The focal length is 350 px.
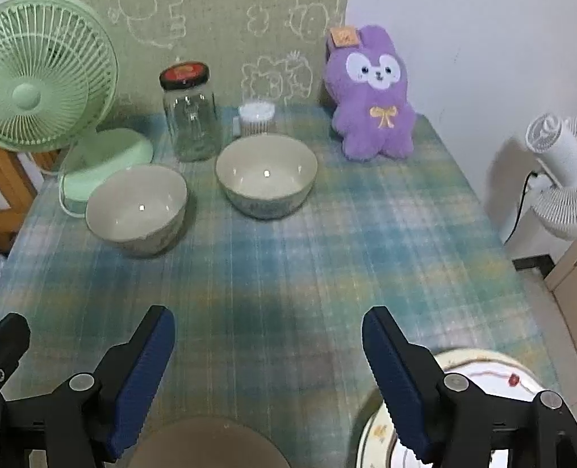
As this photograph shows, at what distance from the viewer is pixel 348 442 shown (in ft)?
0.909

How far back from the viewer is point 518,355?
0.322 metres

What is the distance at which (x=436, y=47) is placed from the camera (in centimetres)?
53.8

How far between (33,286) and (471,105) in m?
0.846

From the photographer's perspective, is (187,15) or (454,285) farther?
(187,15)

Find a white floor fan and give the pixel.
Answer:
[571,175]

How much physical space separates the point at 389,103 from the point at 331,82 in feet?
0.309

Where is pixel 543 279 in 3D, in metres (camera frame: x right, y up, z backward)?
(1.111, -0.205, -1.215)

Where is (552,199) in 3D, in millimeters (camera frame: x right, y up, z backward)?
(575, 67, -599)

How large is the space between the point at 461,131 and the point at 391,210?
387 millimetres

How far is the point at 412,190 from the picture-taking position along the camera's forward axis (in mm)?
489

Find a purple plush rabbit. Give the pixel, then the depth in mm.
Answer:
(372, 95), 479 mm

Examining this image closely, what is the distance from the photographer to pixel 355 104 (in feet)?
1.609

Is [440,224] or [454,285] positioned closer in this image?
[454,285]

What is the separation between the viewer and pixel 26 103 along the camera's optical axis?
285 mm

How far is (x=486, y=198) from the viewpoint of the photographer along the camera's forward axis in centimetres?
86.8

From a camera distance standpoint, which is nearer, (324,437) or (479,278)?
(324,437)

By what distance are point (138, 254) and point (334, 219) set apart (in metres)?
0.246

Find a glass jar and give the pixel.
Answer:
(191, 118)

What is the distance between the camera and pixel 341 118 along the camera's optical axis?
0.511 meters

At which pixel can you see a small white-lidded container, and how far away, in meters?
(256, 116), 0.479 meters

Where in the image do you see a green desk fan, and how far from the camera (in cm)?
(40, 101), 29.4 cm
